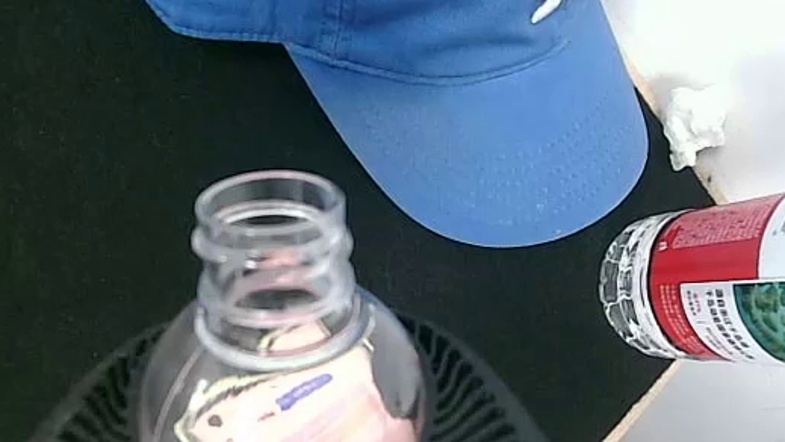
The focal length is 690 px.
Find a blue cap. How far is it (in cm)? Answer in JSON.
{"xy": [389, 40], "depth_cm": 22.2}
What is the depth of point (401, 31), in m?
0.218
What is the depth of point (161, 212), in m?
0.244
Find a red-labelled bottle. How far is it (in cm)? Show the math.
Position in the image: (720, 277)
Opposite edges: (712, 208), (712, 361)
Size in the image = 361 − 208 = 153 px
Actual size ≈ 5.6 cm
Depth = focal length × actual size ÷ size in the image = 690 × 5.6 ÷ 153 = 25.3 cm
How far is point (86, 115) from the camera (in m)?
0.239
